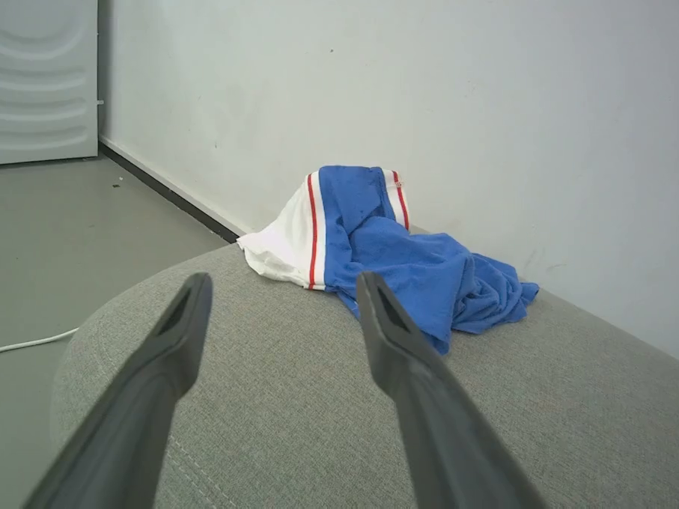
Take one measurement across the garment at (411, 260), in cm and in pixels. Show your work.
Physical size ≈ 28.3 cm
Edges: (286, 204), (525, 311)
Apparent size = √((525 - 286)² + (311 - 204)²) = 262 px
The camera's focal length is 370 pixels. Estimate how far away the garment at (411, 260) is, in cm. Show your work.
Depth = focal length · physical size / apparent size = 370 · 28.3 / 262 = 40.0 cm
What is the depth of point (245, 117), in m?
0.990
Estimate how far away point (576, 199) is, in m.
0.571
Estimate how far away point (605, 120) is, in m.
0.524
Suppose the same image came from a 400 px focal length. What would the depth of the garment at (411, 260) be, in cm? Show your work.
Depth = focal length · physical size / apparent size = 400 · 28.3 / 262 = 43.2 cm
